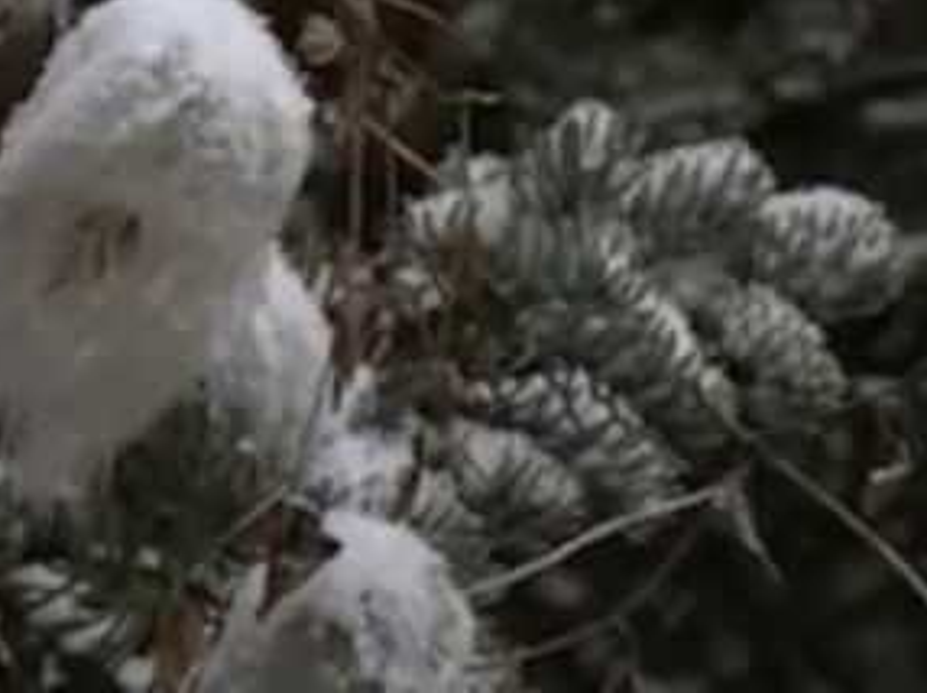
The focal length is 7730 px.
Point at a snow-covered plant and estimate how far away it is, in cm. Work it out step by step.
Position in the image: (607, 325)
Endpoints: (316, 474), (867, 202)
Span in pixels = √((867 - 316)² + (474 - 202)²) = 614 px
Real span ≈ 9.5 cm
Distance from the camera = focal length · real span / span in pixels = 7730 · 9.5 / 614 = 119.6 cm
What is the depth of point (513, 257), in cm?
118.4
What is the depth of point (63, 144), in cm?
99.8
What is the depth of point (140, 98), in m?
1.000
